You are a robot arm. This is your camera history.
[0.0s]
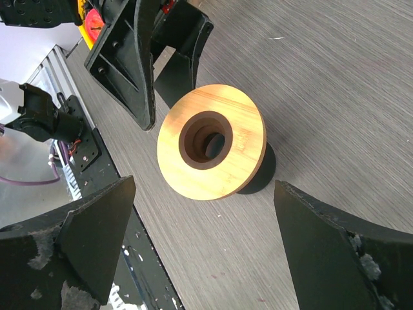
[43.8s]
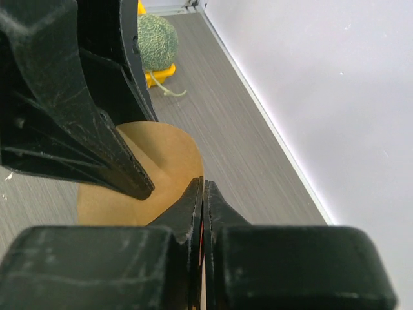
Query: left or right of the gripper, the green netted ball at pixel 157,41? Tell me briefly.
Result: Confirmed: left.
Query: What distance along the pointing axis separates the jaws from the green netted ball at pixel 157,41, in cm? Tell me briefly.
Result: About 40.1 centimetres along the axis.
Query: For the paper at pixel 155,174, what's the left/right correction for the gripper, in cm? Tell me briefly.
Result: From here, 2.9 centimetres to the left.
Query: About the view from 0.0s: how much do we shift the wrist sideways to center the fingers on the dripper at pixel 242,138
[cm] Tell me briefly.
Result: 3.5 centimetres to the right or so.
